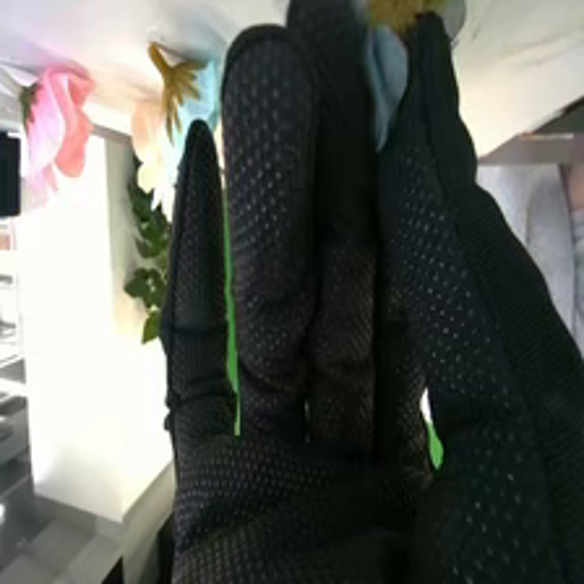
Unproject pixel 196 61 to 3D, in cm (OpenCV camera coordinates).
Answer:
(-4.2, -5.6, 12.6)

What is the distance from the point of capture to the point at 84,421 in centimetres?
224.8

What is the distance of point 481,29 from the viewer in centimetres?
10.2

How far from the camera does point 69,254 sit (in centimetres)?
220.6

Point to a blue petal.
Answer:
(384,82)

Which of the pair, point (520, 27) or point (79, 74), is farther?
point (79, 74)

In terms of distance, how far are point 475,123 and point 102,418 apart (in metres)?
2.633

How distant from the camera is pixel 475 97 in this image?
0.153 metres

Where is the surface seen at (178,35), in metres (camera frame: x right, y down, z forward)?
(-0.044, -0.055, 0.112)

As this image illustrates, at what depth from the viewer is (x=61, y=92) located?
0.441ft

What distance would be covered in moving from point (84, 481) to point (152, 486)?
1.618 feet

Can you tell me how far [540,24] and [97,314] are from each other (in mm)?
2593

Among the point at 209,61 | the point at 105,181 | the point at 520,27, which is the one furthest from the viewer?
the point at 105,181

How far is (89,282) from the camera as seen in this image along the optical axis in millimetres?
2175

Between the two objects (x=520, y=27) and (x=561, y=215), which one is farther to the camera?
(x=561, y=215)

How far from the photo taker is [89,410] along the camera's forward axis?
223.0 cm

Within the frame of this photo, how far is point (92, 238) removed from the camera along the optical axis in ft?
7.072

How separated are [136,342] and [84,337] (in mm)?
353
